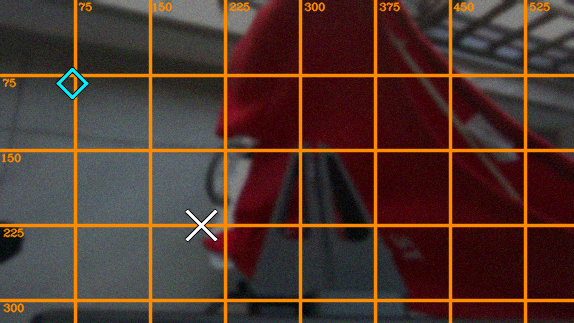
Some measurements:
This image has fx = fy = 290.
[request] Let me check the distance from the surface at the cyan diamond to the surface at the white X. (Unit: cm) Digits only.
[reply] 50.6
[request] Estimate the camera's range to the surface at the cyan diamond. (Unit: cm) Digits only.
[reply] 76.3
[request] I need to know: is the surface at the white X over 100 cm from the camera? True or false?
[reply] false
